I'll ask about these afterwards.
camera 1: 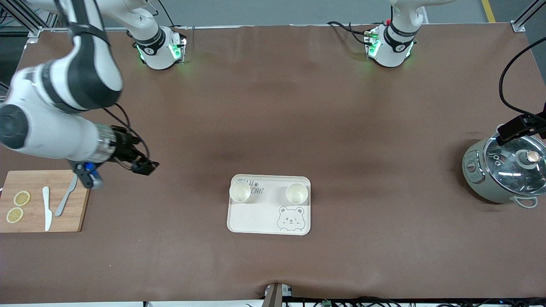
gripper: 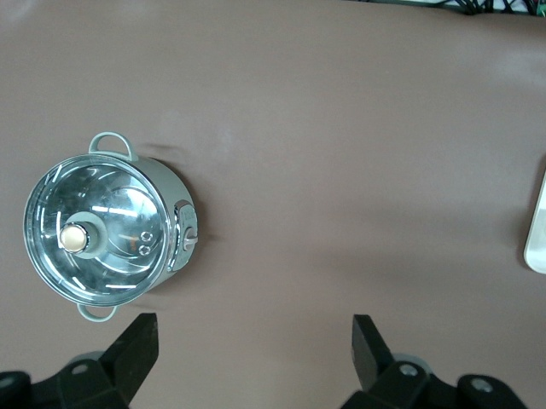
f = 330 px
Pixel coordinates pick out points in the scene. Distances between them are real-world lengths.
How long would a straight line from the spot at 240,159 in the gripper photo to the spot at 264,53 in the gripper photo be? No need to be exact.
195 mm
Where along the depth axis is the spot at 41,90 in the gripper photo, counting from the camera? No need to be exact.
638 mm
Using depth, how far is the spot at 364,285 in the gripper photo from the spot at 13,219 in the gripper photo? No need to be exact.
711 mm
